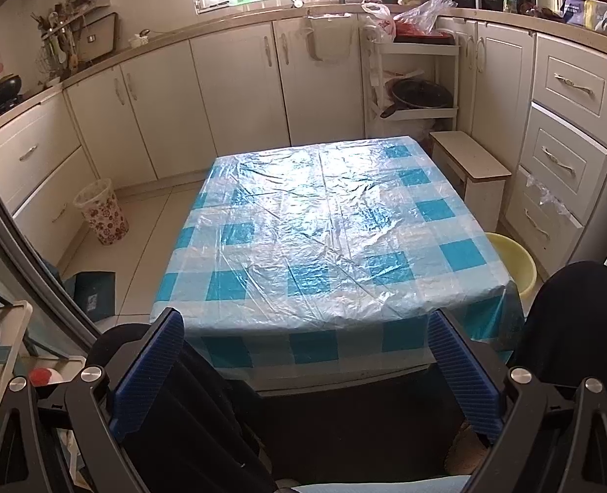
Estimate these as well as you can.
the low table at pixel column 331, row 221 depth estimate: 48.4 centimetres
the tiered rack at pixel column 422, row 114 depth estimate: 107.2 centimetres
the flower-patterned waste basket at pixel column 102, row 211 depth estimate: 110.7 centimetres
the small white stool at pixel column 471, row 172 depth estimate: 84.0 centimetres
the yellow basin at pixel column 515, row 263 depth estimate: 60.8 centimetres
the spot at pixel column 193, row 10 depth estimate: 127.1 centimetres
